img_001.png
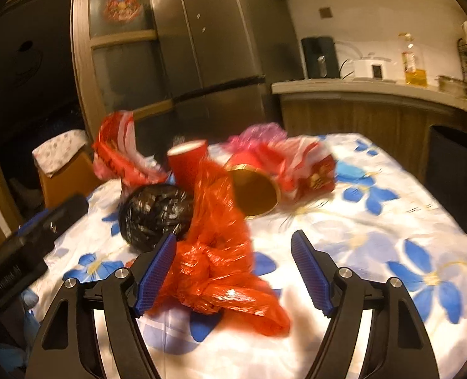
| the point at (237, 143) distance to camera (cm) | 30.7 |
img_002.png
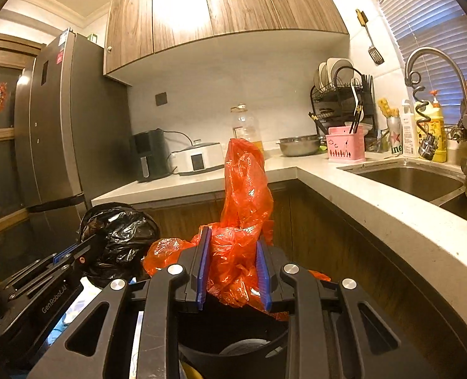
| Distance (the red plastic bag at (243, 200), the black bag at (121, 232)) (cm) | 11.3 |
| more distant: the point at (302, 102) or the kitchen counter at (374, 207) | point at (302, 102) |
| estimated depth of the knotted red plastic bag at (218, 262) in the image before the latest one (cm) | 12.4 |
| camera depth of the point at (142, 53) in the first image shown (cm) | 102.7 |
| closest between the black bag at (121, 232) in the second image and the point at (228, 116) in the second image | black bag at (121, 232) in the second image |
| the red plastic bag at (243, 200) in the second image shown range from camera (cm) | 14.4 |
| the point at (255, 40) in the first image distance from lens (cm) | 72.0 |
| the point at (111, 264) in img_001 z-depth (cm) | 17.7 |
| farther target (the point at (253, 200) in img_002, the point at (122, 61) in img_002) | point at (122, 61) in img_002 |
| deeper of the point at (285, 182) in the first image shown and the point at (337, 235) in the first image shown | point at (285, 182) in the first image shown |
